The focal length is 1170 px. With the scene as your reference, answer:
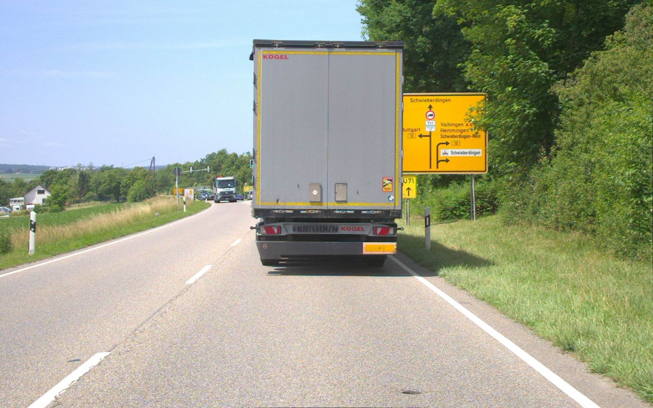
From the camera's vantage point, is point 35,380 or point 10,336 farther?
point 10,336

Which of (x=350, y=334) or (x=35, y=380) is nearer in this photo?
(x=35, y=380)

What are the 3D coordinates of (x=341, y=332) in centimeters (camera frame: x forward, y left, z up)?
(1241, -18, -140)

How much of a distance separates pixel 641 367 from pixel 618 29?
25.9 metres

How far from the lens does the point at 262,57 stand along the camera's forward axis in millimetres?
18740

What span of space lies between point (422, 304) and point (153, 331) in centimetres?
440

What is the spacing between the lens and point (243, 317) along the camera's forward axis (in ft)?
44.9

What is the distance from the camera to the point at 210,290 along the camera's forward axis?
1720 centimetres

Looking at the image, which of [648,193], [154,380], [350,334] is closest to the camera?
[154,380]

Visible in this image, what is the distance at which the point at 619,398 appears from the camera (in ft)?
28.4

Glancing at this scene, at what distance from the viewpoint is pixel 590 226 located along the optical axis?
28.9 m

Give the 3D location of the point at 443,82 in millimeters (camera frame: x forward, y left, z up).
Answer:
(50653, -5182, 5075)

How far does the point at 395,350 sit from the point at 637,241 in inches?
463

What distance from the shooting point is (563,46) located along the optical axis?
1339 inches

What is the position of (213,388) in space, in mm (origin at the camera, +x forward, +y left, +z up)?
(8853, 841, -1424)

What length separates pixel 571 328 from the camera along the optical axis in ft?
39.3

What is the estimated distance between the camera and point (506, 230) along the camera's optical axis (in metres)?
36.0

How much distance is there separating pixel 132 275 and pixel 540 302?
873 cm

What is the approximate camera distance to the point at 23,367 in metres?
10.0

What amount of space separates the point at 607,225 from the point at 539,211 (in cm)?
785

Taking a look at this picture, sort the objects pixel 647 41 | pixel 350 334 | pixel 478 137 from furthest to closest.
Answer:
pixel 478 137 → pixel 647 41 → pixel 350 334

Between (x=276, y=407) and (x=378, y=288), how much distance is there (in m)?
9.85

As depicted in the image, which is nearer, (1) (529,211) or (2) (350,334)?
(2) (350,334)
